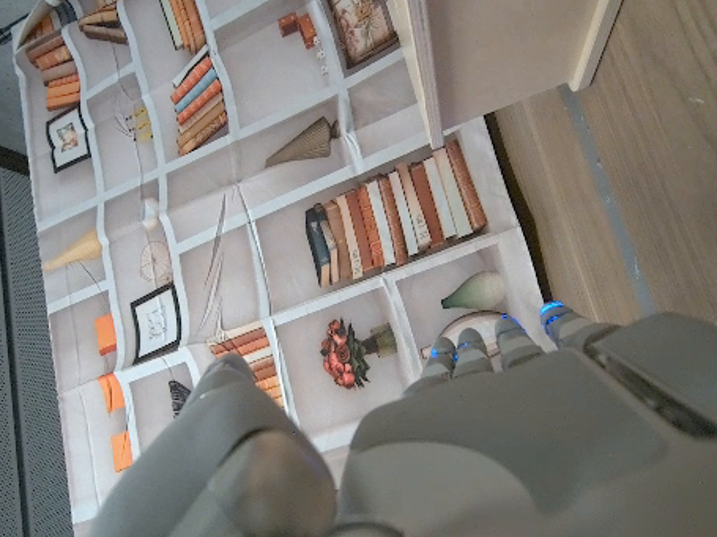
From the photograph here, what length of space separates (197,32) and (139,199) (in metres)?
0.296

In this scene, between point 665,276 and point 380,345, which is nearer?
point 665,276

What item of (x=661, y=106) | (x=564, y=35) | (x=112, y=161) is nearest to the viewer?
(x=661, y=106)

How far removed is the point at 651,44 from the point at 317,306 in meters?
0.438

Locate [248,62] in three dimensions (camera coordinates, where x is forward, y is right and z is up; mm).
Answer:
(644, -193, 333)

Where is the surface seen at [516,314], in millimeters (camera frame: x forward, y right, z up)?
(451, 210, -56)

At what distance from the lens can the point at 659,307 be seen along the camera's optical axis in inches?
8.64

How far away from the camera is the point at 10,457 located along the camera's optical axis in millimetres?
1085

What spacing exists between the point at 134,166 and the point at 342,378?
1.776 feet

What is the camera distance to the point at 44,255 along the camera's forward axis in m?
0.712

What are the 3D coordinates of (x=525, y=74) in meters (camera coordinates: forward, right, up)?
(0.221, 0.106, 0.112)

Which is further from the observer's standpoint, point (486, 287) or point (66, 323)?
point (66, 323)

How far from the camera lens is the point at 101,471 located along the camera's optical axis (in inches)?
23.83

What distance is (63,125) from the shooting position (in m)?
0.745

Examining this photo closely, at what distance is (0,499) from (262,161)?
4.171 ft

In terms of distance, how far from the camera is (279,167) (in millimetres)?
582

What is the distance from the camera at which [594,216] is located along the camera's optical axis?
279 millimetres

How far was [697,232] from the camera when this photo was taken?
171 millimetres

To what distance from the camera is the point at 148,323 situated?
0.620 metres

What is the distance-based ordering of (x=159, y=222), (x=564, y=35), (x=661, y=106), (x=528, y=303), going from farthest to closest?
(x=159, y=222) → (x=528, y=303) → (x=564, y=35) → (x=661, y=106)

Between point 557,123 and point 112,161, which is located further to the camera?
point 112,161

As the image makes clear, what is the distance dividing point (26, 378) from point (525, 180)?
60.86 inches

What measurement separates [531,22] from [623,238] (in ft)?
0.494
